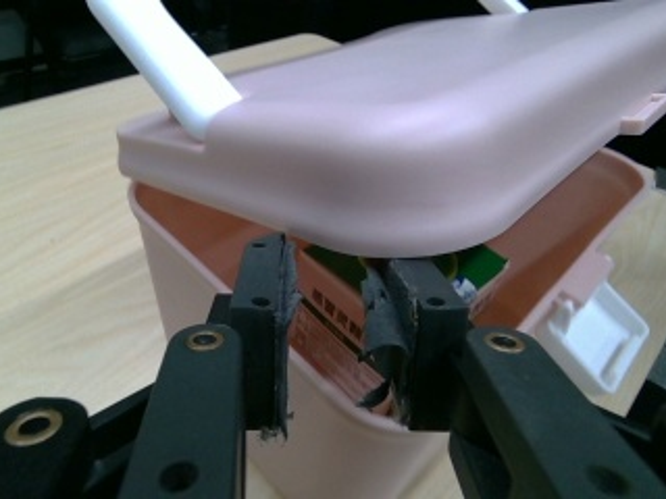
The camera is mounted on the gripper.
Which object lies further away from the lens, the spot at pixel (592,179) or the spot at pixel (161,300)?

The spot at pixel (592,179)

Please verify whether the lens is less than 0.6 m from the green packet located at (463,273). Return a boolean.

True

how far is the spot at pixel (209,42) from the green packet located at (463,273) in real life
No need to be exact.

About 2.36 m

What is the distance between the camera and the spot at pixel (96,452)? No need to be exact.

About 0.06 m

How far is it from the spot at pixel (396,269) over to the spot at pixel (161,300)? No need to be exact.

About 0.16 m

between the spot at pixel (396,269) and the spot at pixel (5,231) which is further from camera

The spot at pixel (5,231)

